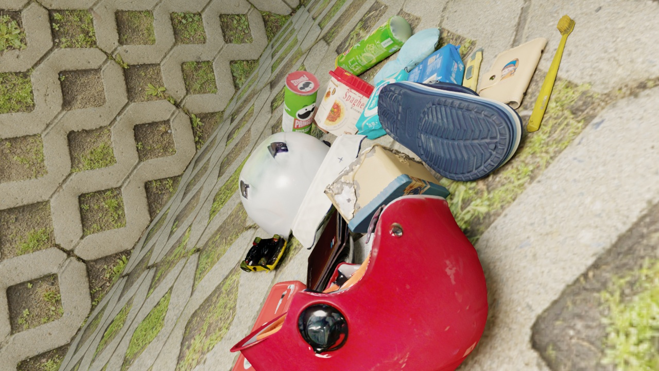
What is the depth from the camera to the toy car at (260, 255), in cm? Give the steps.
Edges: (240, 267), (286, 241)
True size across the view ≈ 10.4 cm
Size in the image = √((286 - 240)² + (267 - 241)²) = 53 px
Focal length ≈ 470 px
Distance from the camera = focal length × true size / size in the image = 470 × 10.4 / 53 = 92.2 cm
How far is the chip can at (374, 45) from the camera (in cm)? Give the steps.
Edges: (335, 67), (403, 17)
True size across the view ≈ 20.1 cm
Size in the image = √((403 - 335)² + (67 - 17)²) = 84 px
Distance from the camera = focal length × true size / size in the image = 470 × 20.1 / 84 = 112.5 cm
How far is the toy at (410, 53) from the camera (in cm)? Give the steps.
Edges: (373, 83), (439, 30)
True size across the view ≈ 17.0 cm
Size in the image = √((439 - 373)² + (83 - 30)²) = 85 px
Distance from the camera = focal length × true size / size in the image = 470 × 17.0 / 85 = 94.0 cm
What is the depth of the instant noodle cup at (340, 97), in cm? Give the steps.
Edges: (349, 72), (325, 132)
True size across the view ≈ 13.6 cm
Size in the image = √((349 - 325)² + (132 - 72)²) = 65 px
Distance from the camera = focal length × true size / size in the image = 470 × 13.6 / 65 = 98.3 cm
